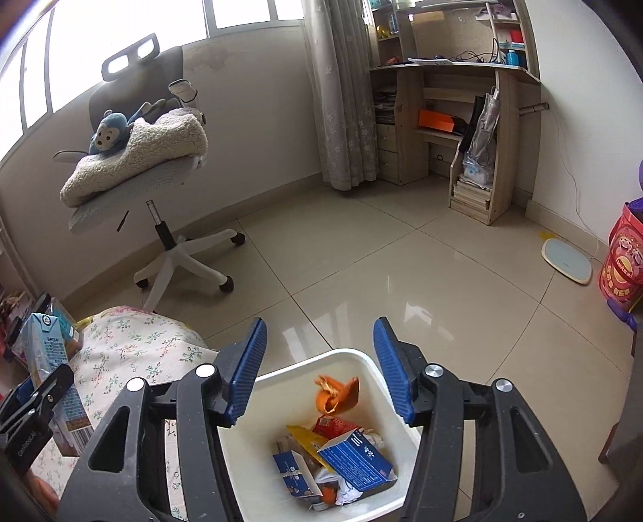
(1) What depth does the camera see pixel column 234, row 133 at (centimetres)?
Solution: 112.9
(2) What depth does the camera see pixel column 315, row 110 at (centimetres)?
Solution: 112.9
(3) What depth does the camera see pixel column 314, row 233 at (centimetres)?
Solution: 108.2
(4) What depth does the camera see pixel column 254, row 262 at (centimetres)?
Solution: 98.4
(5) What depth does the camera see pixel column 270, row 368 at (centimetres)?
Solution: 60.3
